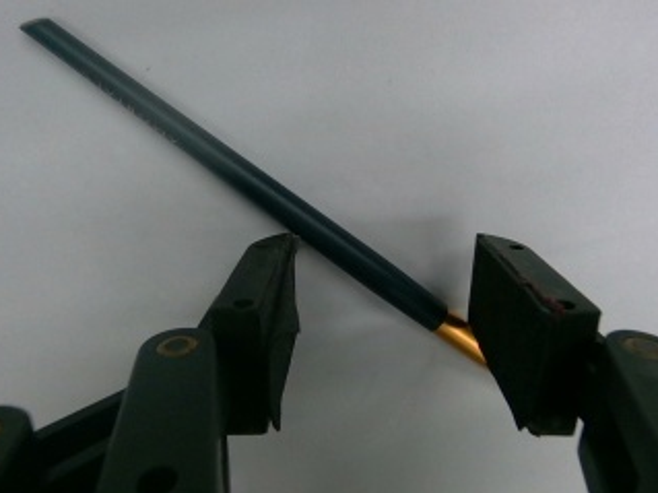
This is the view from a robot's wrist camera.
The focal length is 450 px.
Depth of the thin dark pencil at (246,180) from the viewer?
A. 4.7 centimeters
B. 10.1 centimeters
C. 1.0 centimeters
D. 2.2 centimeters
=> B
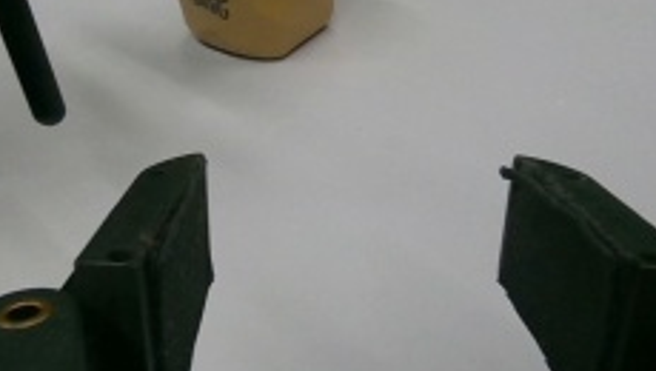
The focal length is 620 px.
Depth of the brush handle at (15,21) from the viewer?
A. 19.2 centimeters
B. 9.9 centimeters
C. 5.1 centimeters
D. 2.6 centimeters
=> A
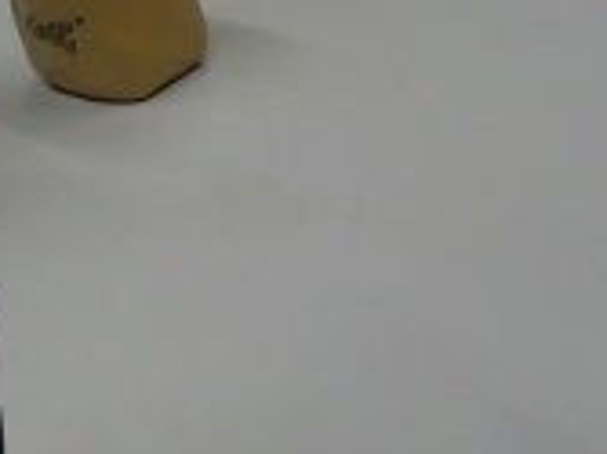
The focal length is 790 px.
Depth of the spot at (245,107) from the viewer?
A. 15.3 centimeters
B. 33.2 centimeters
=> B
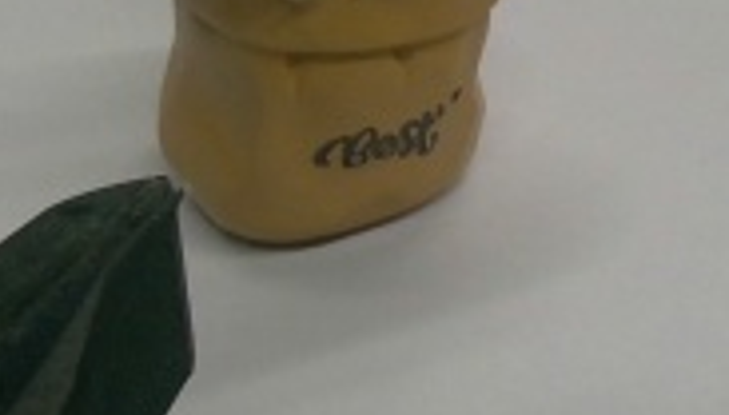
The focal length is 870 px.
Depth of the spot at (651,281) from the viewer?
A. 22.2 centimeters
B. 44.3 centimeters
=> A
